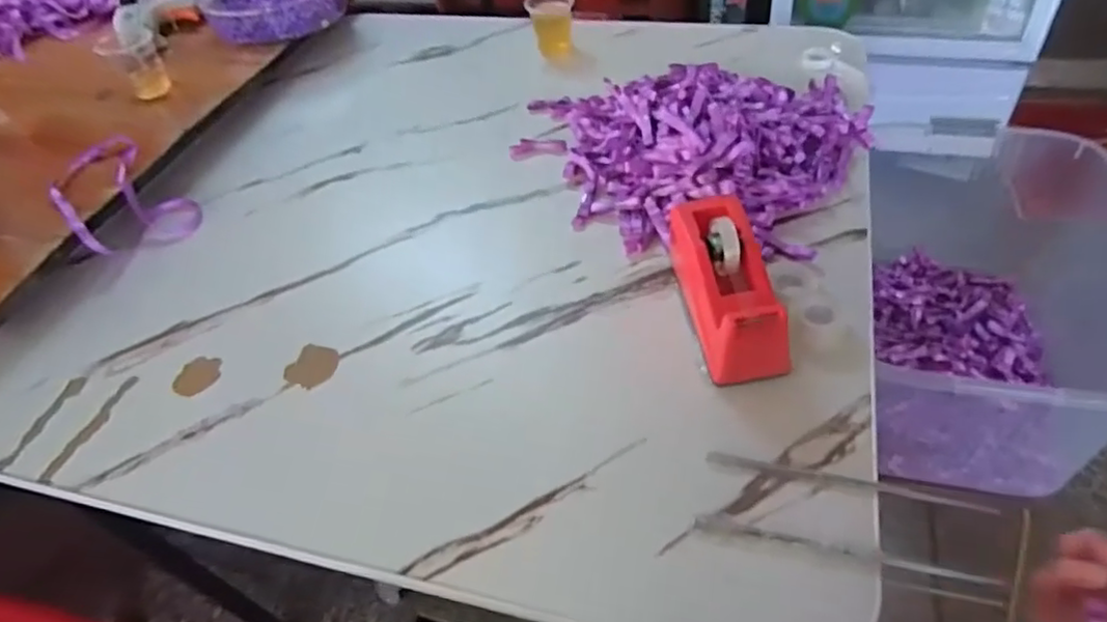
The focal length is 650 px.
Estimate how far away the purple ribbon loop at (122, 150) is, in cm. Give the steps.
Edge pixels: (79, 154), (173, 242)
True span ≈ 13.9 cm
Span in the image = √((173 - 79)² + (242 - 154)²) = 129 px
Distance from the camera = focal length × true span / span in the image = 650 × 13.9 / 129 = 70.0 cm
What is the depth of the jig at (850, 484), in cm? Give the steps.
Edge pixels: (706, 459), (1031, 518)
True span ≈ 21.4 cm
Span in the image = √((1031 - 706)² + (518 - 459)²) = 330 px
Distance from the camera = focal length × true span / span in the image = 650 × 21.4 / 330 = 42.2 cm
